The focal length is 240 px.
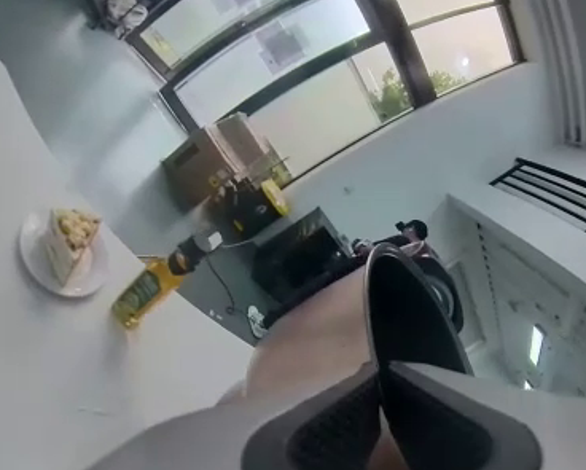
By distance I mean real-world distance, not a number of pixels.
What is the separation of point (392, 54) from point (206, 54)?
6.710 feet

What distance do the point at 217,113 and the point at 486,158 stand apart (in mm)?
3390

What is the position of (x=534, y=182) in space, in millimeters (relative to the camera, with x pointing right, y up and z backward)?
(2910, 722, -1954)

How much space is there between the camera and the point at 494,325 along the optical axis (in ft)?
12.117

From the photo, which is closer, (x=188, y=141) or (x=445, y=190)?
(x=188, y=141)

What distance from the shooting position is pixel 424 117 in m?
2.313

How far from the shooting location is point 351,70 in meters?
2.380

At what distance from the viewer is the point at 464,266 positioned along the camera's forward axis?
318.8 centimetres

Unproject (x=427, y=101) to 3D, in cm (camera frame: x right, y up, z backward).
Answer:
(151.2, 168.1, -238.1)

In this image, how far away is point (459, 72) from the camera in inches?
86.42

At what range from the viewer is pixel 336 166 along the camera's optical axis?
8.617 ft

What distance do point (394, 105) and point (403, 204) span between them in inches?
48.90

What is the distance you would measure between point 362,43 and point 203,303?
2.929 meters

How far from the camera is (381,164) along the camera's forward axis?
8.471 ft

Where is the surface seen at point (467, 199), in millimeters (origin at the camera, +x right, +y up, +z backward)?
(2081, 460, -2385)

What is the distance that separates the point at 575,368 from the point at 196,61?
228.15 inches

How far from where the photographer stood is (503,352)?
359.5 centimetres

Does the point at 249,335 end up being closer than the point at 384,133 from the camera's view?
Yes

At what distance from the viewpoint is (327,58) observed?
7.655 feet

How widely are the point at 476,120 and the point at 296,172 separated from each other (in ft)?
7.787

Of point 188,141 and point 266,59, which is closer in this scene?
point 188,141
